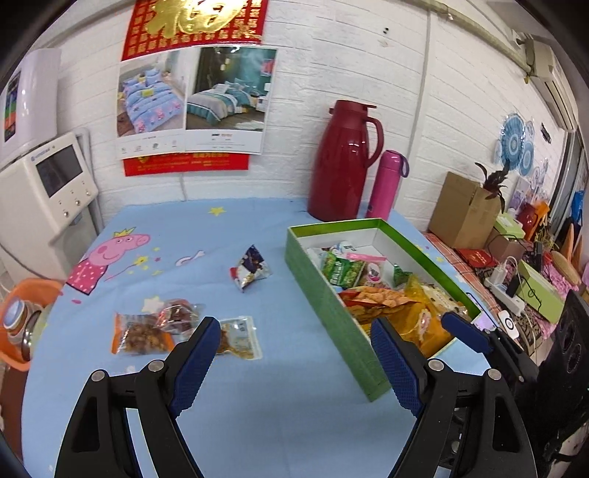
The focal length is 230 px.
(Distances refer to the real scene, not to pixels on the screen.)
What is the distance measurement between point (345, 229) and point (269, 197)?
0.287 meters

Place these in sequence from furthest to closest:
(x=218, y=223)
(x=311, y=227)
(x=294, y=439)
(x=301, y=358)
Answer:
(x=218, y=223), (x=311, y=227), (x=301, y=358), (x=294, y=439)

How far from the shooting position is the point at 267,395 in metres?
0.218

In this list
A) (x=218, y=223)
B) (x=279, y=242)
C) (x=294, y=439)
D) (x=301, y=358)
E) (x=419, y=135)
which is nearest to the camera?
(x=294, y=439)

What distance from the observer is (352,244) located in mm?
458

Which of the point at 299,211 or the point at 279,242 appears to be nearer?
the point at 279,242

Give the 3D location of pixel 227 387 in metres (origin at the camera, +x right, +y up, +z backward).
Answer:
(-0.077, -0.146, -0.218)

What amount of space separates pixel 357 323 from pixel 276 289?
6.24 inches

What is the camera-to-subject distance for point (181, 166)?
19.60 inches

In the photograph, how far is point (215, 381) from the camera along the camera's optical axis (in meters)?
0.221

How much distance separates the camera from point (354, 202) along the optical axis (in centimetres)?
53.7

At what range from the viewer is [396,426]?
19.1 centimetres

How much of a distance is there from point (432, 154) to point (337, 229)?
1.725 ft

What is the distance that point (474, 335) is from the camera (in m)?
0.146

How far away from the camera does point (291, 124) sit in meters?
0.503

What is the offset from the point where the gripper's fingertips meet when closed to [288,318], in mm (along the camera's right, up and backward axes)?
(-11, -49, -178)

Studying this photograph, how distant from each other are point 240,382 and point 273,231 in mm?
330

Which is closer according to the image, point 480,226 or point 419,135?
point 419,135

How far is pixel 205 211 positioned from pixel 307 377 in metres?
0.457

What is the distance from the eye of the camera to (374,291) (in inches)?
9.28

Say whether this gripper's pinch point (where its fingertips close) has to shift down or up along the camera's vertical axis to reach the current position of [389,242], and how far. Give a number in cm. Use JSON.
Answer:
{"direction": "up", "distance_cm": 6.7}

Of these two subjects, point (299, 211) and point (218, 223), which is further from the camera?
point (299, 211)

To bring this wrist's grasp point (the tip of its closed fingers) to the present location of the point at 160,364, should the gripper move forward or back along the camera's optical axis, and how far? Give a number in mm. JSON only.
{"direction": "back", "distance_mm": 62}

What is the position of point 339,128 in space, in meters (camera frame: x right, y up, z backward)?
(0.097, 0.292, -0.441)

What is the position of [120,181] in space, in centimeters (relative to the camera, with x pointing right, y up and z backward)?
(-50.1, 22.2, -47.7)

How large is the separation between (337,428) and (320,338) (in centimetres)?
12.5

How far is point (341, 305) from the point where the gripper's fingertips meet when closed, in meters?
0.132
